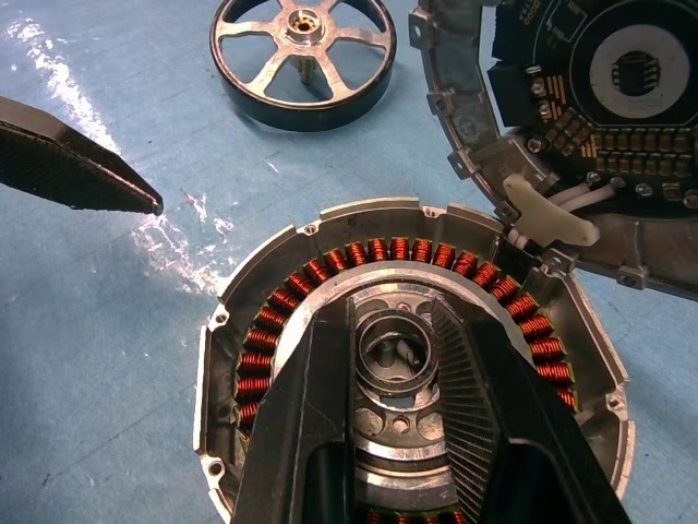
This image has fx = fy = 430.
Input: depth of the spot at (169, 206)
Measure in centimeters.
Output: around 18 centimeters
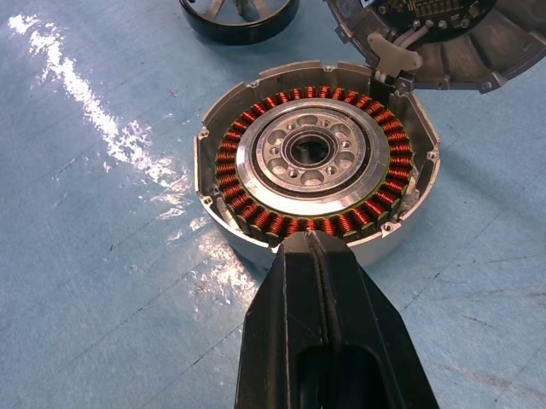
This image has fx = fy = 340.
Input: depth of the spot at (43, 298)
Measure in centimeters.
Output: around 15 centimeters
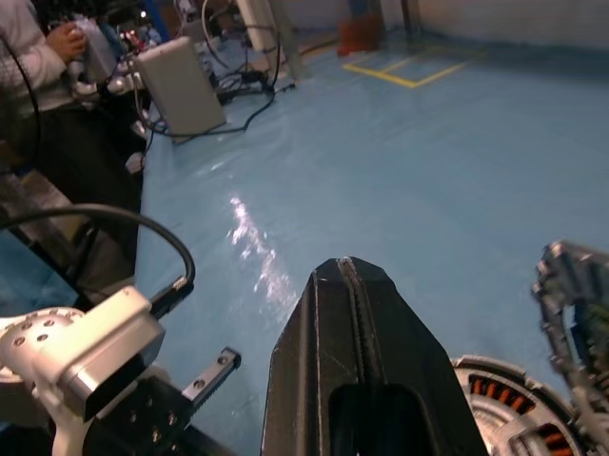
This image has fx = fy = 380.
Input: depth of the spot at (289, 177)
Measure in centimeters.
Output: around 49 centimeters
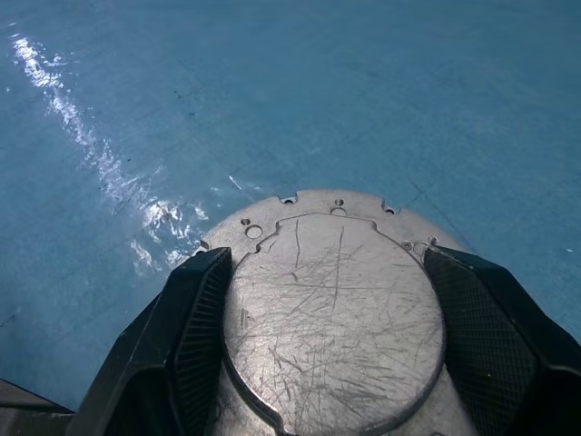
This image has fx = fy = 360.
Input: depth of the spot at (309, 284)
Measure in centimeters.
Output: around 9 centimeters
